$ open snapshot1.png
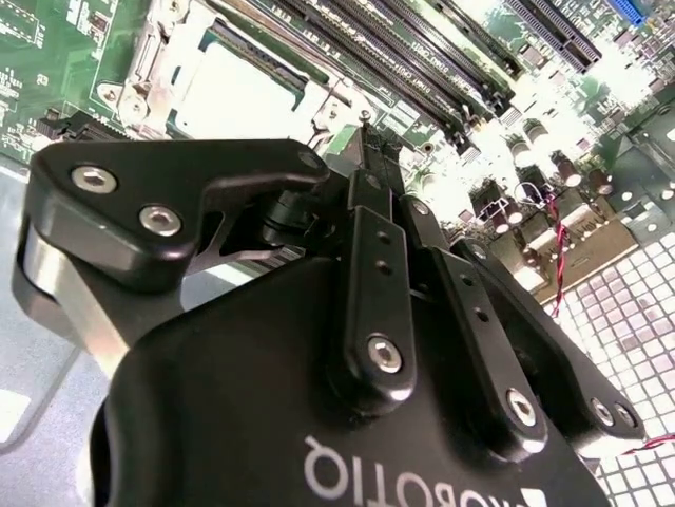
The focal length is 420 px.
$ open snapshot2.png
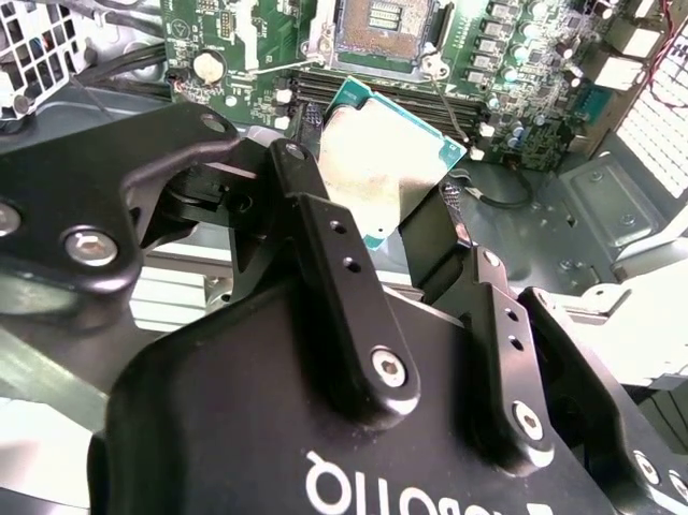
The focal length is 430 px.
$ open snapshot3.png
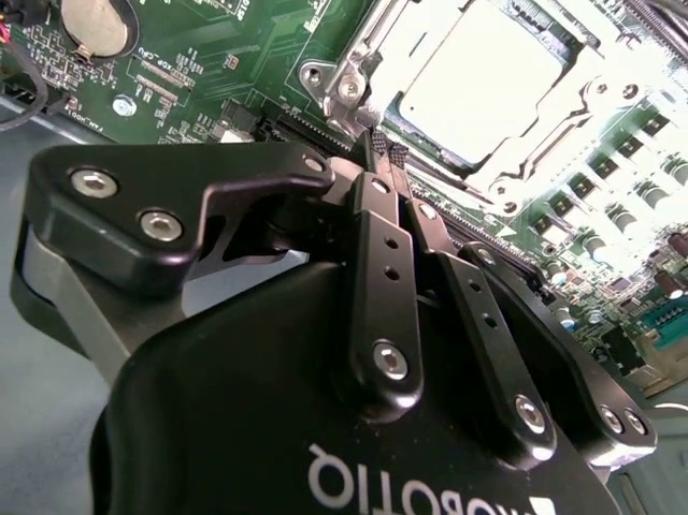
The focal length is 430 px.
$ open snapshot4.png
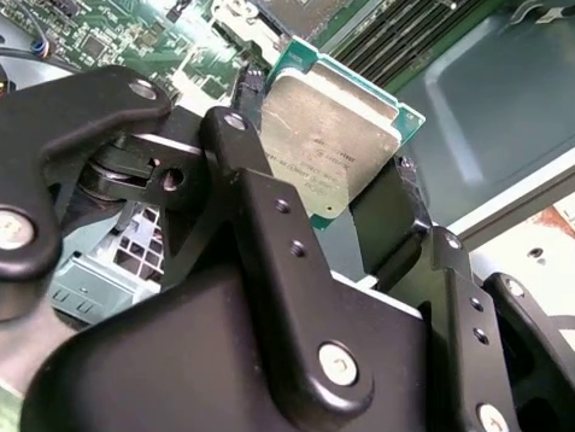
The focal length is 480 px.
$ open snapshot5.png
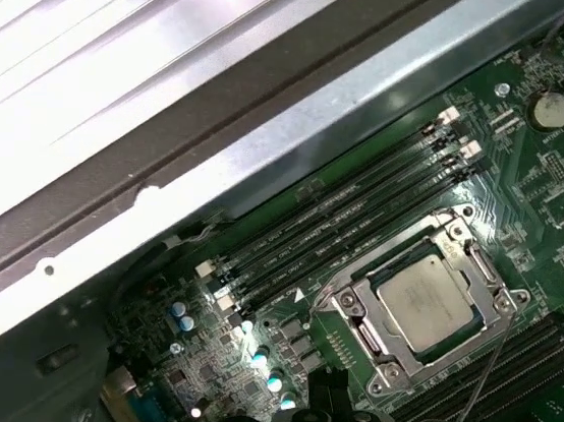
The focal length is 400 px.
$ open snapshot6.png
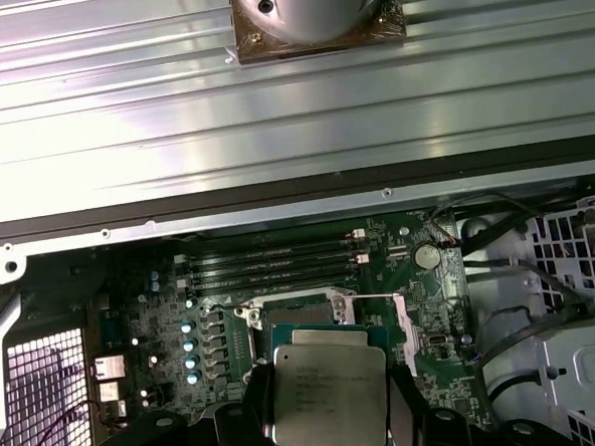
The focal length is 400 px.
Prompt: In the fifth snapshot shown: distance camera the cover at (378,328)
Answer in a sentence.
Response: The depth is 21.1 cm.

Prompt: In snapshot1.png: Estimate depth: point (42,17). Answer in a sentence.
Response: It's roughly 15.8 cm from the lens.

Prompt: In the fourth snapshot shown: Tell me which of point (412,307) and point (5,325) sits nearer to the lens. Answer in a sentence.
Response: Pretty sure it's point (5,325).

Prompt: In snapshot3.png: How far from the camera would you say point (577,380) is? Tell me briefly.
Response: 9.7 cm or so.

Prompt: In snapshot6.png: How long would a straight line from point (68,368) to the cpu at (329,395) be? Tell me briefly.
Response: ~22.5 cm

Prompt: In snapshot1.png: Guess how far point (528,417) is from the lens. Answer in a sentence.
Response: It's roughly 7.3 cm from the lens.

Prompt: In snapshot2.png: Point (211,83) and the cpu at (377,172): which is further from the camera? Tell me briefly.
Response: Point (211,83), I'd say.

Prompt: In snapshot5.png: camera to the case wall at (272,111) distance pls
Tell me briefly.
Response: About 7.5 cm.

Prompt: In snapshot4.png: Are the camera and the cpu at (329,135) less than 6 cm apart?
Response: no

